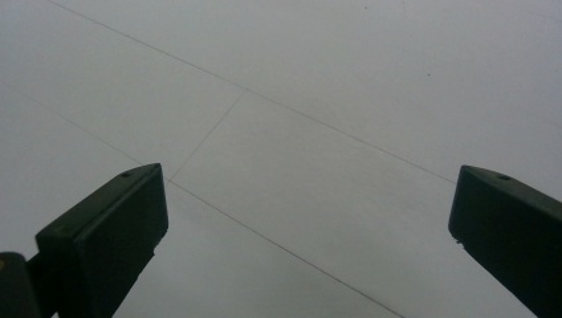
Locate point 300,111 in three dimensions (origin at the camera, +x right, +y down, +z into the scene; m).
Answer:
(0.015, -0.035, 0.219)

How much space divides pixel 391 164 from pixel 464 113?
0.078m

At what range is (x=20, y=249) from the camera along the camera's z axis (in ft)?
0.558

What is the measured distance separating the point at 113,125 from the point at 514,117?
0.991ft

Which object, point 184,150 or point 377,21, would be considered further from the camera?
point 377,21

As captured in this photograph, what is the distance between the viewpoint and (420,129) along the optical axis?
8.33 inches

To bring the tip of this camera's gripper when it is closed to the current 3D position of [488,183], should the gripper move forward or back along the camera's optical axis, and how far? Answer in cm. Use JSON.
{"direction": "back", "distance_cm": 3.4}

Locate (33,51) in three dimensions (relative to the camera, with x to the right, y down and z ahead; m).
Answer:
(-0.216, -0.094, 0.250)

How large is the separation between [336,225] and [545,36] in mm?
268

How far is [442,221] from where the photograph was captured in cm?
17.9

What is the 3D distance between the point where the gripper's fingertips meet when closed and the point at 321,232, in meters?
0.076

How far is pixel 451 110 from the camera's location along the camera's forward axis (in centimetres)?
22.0

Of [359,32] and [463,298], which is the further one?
[359,32]

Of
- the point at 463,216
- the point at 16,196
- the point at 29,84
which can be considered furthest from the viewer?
the point at 29,84

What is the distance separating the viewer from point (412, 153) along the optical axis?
202 mm

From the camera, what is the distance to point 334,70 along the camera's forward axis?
9.42 inches

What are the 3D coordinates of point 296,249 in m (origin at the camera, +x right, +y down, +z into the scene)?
(0.009, 0.054, 0.171)

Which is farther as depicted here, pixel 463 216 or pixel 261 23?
pixel 261 23

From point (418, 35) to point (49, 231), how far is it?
29.6cm

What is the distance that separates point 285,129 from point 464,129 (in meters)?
0.132

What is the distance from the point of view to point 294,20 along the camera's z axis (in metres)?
0.270

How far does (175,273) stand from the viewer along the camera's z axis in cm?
16.4

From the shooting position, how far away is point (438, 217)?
0.590 feet

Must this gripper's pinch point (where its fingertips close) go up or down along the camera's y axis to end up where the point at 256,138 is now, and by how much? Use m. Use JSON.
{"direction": "up", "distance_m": 0.021}

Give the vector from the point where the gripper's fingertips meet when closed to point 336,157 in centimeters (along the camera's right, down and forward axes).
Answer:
(3.0, -0.8, 8.8)

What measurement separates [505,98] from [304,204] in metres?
0.185

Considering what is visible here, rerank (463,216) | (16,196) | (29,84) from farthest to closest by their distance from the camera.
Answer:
(29,84) → (16,196) → (463,216)
